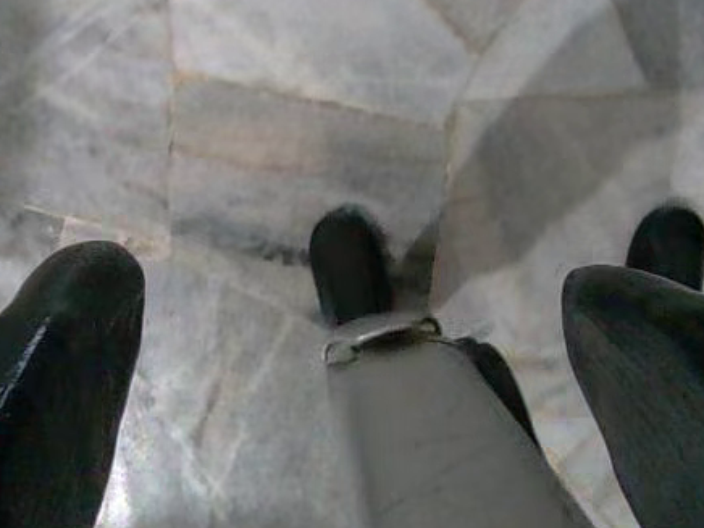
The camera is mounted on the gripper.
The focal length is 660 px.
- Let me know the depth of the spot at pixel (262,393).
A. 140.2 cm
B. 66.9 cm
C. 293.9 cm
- B
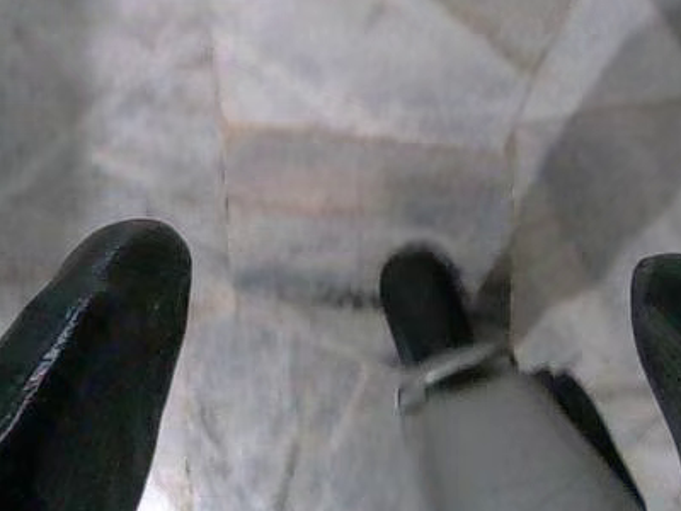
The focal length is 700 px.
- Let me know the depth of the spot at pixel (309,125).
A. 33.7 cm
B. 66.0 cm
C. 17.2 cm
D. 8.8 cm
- B
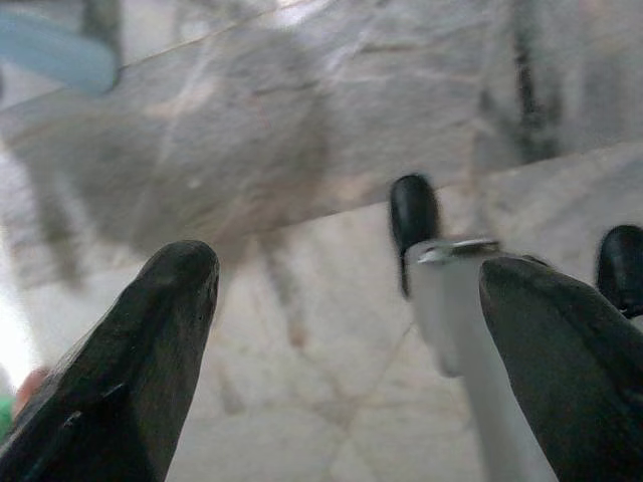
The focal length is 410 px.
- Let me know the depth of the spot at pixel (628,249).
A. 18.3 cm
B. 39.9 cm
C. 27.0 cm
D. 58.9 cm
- D
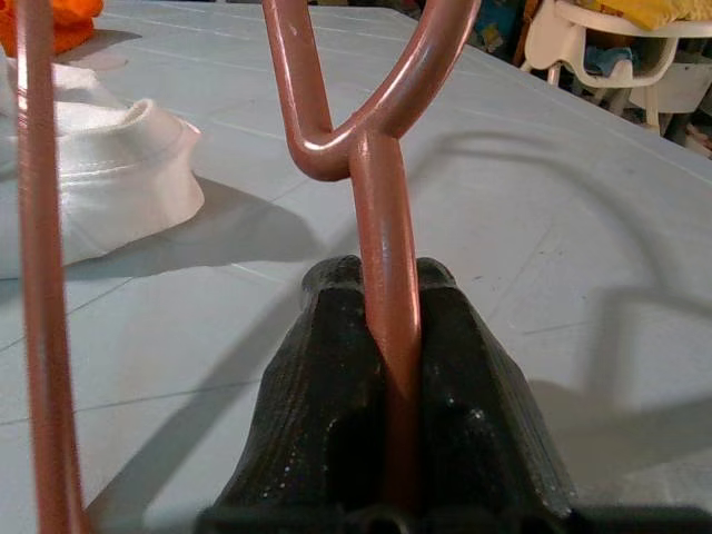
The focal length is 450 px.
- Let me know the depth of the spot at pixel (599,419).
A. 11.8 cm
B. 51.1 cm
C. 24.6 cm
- A
